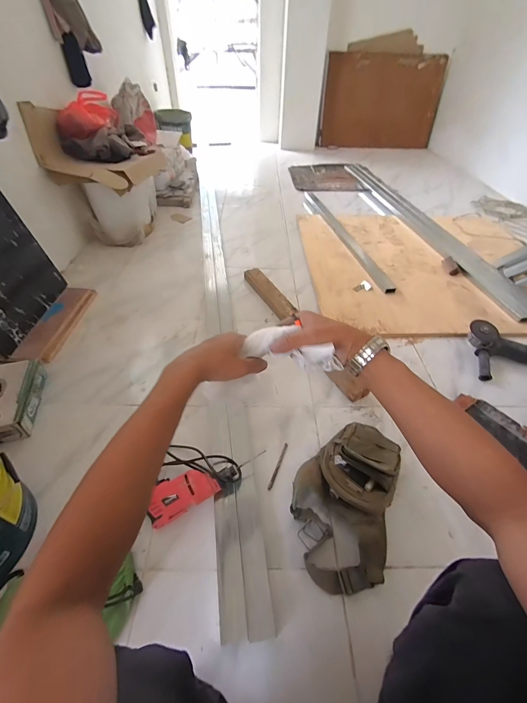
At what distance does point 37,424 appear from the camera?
0.854 m

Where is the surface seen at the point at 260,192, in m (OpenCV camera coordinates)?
(-0.021, -1.134, 2.175)

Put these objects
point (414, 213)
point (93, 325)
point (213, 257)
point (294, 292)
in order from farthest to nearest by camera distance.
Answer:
point (414, 213), point (213, 257), point (294, 292), point (93, 325)

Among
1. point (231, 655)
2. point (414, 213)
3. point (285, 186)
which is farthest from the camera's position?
point (285, 186)

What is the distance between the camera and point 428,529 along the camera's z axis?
2.267 ft

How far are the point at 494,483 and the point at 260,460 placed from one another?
56.4 centimetres

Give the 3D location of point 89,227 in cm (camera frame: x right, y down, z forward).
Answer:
(-86.8, -61.8, 152.0)

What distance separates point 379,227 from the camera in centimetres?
176.3

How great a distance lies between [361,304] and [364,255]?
1.314 feet

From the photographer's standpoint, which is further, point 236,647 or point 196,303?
point 196,303

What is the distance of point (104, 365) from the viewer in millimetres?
991

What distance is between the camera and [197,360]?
396 millimetres

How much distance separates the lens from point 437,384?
100.9cm

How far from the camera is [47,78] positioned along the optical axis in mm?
1362

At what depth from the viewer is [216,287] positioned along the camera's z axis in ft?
4.281

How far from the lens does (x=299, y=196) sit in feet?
6.961

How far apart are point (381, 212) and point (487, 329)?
49.61 inches

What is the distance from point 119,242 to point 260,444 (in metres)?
1.278

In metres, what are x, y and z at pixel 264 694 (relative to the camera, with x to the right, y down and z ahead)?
(0.001, 0.575, 0.509)

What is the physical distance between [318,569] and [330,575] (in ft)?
0.080

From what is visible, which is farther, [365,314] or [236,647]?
[365,314]

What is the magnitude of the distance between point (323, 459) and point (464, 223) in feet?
6.048

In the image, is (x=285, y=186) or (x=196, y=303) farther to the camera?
(x=285, y=186)
